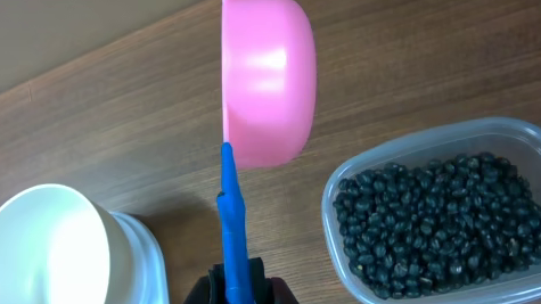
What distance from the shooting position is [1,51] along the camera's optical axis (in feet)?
1.573

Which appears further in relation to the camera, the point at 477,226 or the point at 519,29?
the point at 519,29

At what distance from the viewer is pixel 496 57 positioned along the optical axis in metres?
0.353

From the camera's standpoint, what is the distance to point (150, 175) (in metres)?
0.415

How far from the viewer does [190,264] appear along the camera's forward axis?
0.367 meters

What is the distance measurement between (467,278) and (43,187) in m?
0.349

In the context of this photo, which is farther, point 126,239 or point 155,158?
point 155,158

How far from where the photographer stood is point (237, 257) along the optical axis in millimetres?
82

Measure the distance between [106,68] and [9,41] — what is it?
130 mm

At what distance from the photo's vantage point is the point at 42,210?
0.340 meters

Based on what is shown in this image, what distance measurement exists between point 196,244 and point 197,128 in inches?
5.14

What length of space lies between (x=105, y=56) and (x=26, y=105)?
0.471 feet

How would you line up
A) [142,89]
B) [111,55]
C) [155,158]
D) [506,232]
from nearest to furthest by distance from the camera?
[506,232], [155,158], [142,89], [111,55]

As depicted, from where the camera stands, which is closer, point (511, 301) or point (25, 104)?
point (511, 301)

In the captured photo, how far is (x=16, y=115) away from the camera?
515 mm

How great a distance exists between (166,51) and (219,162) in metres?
0.176

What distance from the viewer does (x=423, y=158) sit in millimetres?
288

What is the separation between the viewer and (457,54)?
1.195 feet

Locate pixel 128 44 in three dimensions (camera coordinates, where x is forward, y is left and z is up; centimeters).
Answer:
(49.5, 19.6, 14.7)

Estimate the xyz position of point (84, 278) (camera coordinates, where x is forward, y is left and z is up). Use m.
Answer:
(0.350, 0.185, -0.126)

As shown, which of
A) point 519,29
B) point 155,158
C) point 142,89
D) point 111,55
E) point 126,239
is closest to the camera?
point 126,239

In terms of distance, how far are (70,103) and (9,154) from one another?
117 mm

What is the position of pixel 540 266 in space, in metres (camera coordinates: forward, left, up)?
(0.257, -0.180, -0.077)
